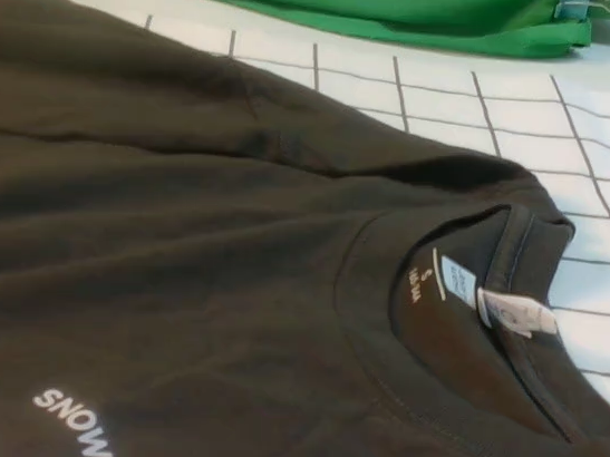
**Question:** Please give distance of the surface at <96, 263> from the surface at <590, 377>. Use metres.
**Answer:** 0.194 metres

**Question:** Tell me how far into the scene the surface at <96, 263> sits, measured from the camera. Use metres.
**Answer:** 0.390 metres

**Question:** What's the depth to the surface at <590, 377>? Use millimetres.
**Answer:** 382 millimetres

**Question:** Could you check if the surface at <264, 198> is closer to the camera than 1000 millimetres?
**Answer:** yes

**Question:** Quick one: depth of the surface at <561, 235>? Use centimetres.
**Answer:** 44.1 centimetres

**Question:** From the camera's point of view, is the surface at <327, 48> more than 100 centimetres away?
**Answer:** no

